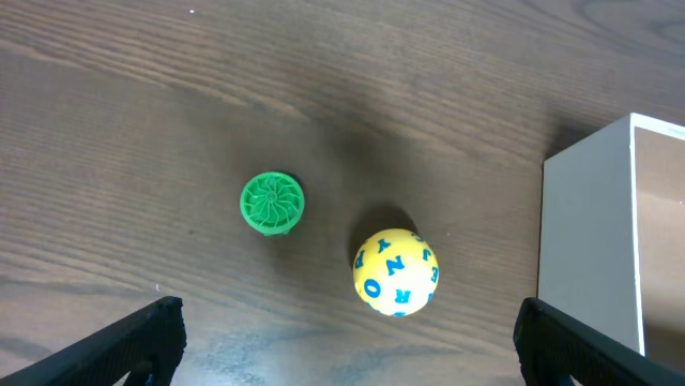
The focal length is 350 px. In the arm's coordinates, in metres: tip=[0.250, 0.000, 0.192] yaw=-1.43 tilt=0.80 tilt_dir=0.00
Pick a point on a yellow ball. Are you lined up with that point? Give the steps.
Yellow ball: pixel (396, 271)
Spot straight below the gripper: (306, 313)
Offset right in the picture ≈ 0.058 m
Offset up in the picture ≈ 0.029 m
Picture right, in the arm's axes = (cos(yaw), sin(yaw)) = (cos(-1.43), sin(-1.43)) = (0.140, -0.990)
Picture up, in the arm's axes = (-sin(yaw), cos(yaw)) = (0.990, 0.140)
Move = offset right × picture right + offset up × picture up = 0.058 × (0.140, -0.990) + 0.029 × (0.990, 0.140) = (0.037, -0.053) m
New position = tip + move = (0.250, 0.000) + (0.037, -0.053) = (0.287, -0.053) m
Distance to move = √(0.037² + (-0.053)²) = 0.065 m
Lined up (within 0.02 m)? 0.065 ≥ 0.02, so no
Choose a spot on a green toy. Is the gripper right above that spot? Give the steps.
Green toy: pixel (272, 197)
Spot straight below the gripper: (306, 313)
Offset right in the picture ≈ -0.034 m
Offset up in the picture ≈ 0.090 m
Picture right, in the arm's axes = (cos(yaw), sin(yaw)) = (cos(-1.43), sin(-1.43)) = (0.140, -0.990)
Picture up, in the arm's axes = (-sin(yaw), cos(yaw)) = (0.990, 0.140)
Move = offset right × picture right + offset up × picture up = -0.034 × (0.140, -0.990) + 0.090 × (0.990, 0.140) = (0.084, 0.046) m
New position = tip + move = (0.250, 0.000) + (0.084, 0.046) = (0.334, 0.046) m
Distance to move = √(0.084² + 0.046²) = 0.096 m
Lined up (within 0.02 m)? 0.096 ≥ 0.02, so no
